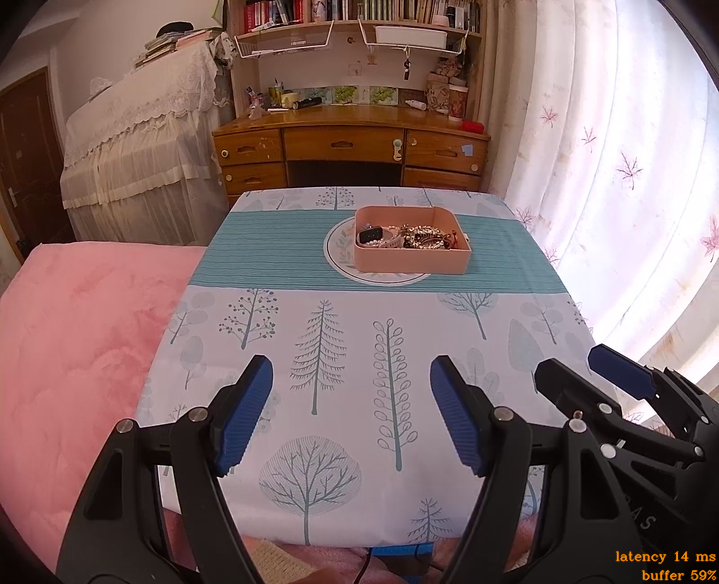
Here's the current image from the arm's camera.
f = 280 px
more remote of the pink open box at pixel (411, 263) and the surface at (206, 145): the surface at (206, 145)
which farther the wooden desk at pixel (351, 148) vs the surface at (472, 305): the wooden desk at pixel (351, 148)
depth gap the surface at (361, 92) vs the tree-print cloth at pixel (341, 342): 0.945 m
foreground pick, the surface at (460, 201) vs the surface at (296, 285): the surface at (296, 285)
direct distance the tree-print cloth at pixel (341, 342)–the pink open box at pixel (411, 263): 0.163 m
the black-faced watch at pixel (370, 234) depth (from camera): 0.469 m
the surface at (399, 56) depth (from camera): 1.103 m
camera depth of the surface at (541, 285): 0.402 m
